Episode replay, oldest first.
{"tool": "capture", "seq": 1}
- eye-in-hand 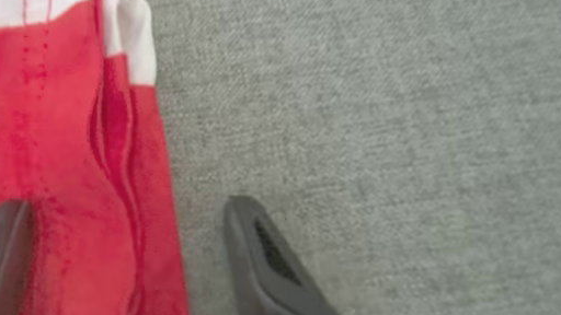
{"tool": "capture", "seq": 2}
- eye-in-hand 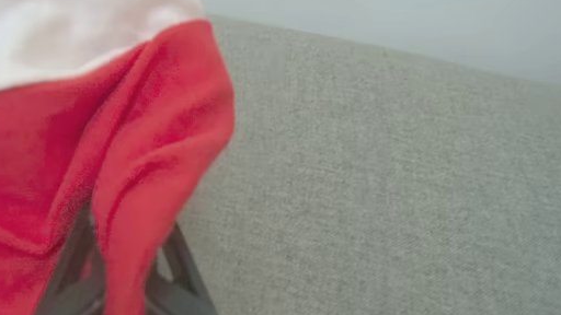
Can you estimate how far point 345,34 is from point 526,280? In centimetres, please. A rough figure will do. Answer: Approximately 30 cm.
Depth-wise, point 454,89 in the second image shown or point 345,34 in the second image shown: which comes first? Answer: Going with point 454,89 in the second image shown.
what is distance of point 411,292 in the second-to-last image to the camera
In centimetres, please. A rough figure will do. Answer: It's about 10 cm away.
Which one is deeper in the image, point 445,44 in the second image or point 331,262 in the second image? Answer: Point 445,44 in the second image lies farther out.
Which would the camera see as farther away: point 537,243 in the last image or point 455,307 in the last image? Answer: Point 537,243 in the last image is deeper.
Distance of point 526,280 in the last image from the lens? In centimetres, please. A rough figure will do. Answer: 19 cm or so.
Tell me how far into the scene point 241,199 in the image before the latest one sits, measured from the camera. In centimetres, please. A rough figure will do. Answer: Somewhere near 10 cm.
